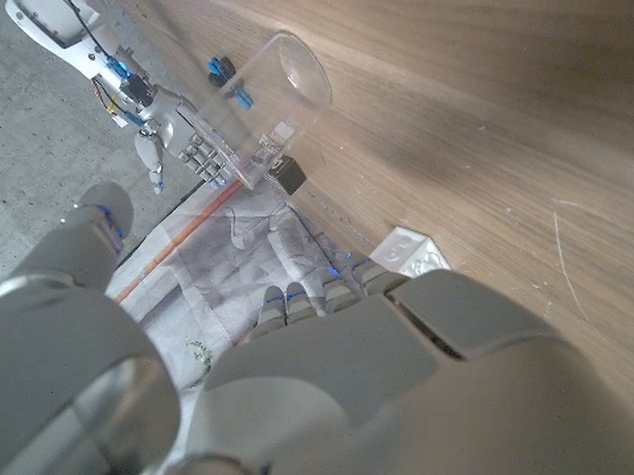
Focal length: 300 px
Question: I need to know: is point (44, 81) nearer the camera than point (604, 103) is?
Answer: no

Question: Quick one: depth of point (584, 133)?
Answer: Measured from the camera, point (584, 133) is 12.1 cm away.

Question: Is point (411, 54) farther from the camera than point (198, 372)?
Answer: no

Question: Is point (189, 156) more distant from the camera than 20 cm?
Answer: yes

Question: Camera-to-point (29, 156) range?
Answer: The depth of point (29, 156) is 75.2 cm.

Question: Estimate the distance that separates point (44, 81) and point (411, 54).
Answer: Point (44, 81) and point (411, 54) sit about 95.8 cm from each other.

Question: What's the straight distance from point (604, 103) over to point (189, 156)?
Answer: The estimated distance from point (189, 156) to point (604, 103) is 56.9 cm.

